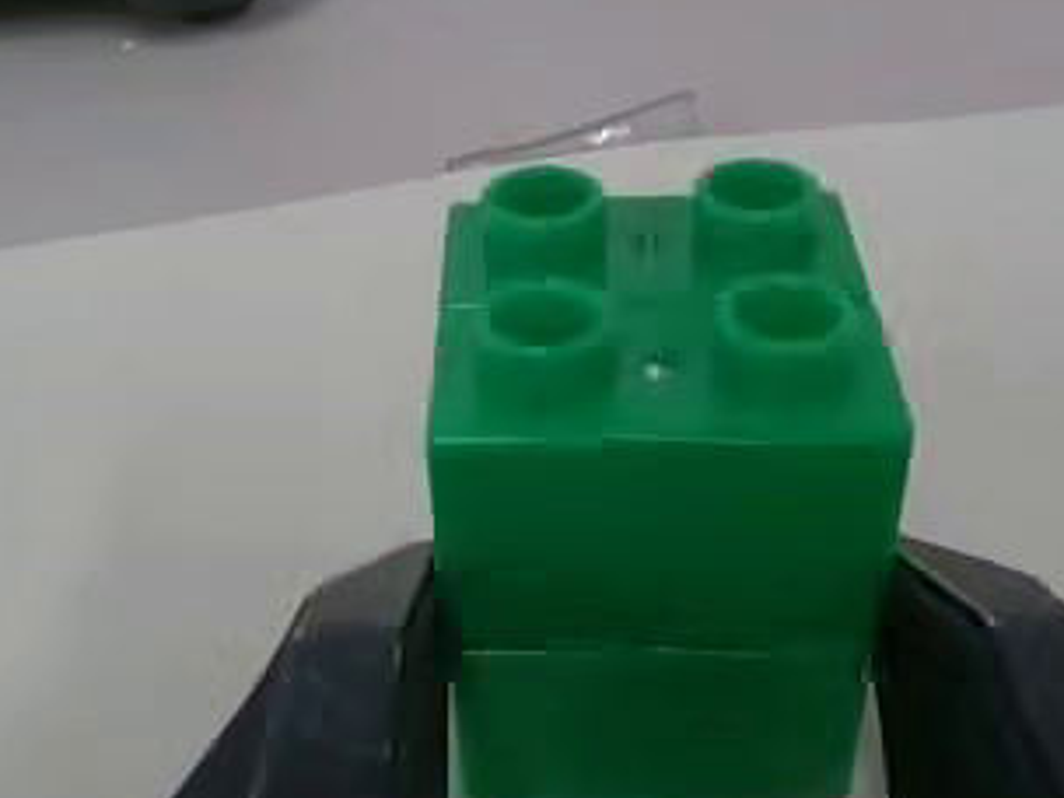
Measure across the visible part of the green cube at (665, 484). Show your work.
Actual span ≈ 3.1 cm
Edge pixels: (432, 484), (904, 484)
Apparent span = 904 - 432 = 472 px
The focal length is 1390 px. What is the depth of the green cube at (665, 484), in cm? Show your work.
Distance = focal length · actual span / apparent span = 1390 · 3.1 / 472 = 9.1 cm
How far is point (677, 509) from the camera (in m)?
0.090
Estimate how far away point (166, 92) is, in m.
0.253
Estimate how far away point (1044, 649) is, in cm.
8.0
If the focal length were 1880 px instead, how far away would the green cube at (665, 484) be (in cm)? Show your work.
Distance = focal length · actual span / apparent span = 1880 · 3.1 / 472 = 12.3 cm
